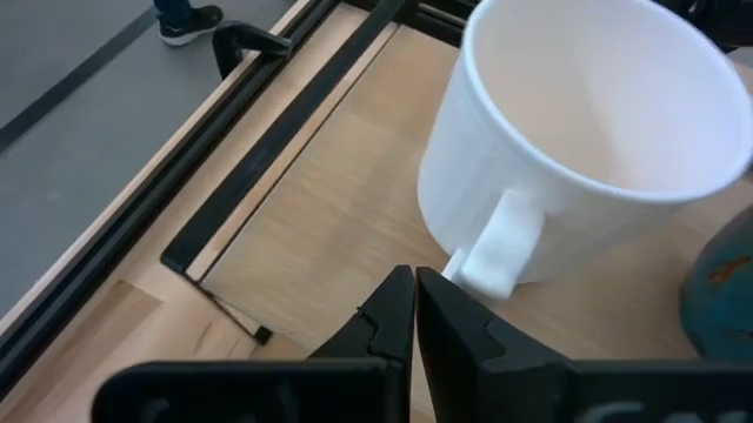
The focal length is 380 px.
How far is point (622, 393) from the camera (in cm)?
3.5
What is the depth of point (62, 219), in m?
1.166
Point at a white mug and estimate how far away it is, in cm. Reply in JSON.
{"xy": [592, 133], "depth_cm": 13.9}
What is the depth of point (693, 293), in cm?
16.4
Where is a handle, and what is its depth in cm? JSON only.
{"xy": [485, 268], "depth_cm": 9.9}
